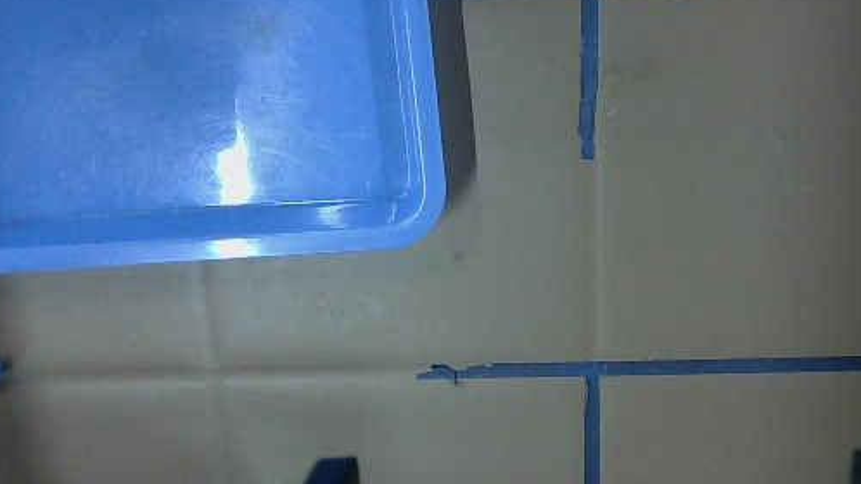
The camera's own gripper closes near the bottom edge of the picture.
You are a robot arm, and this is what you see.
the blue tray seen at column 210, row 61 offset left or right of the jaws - Left 0.207 metres
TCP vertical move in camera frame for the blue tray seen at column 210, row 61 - Up
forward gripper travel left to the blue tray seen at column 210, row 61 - 0.318 metres
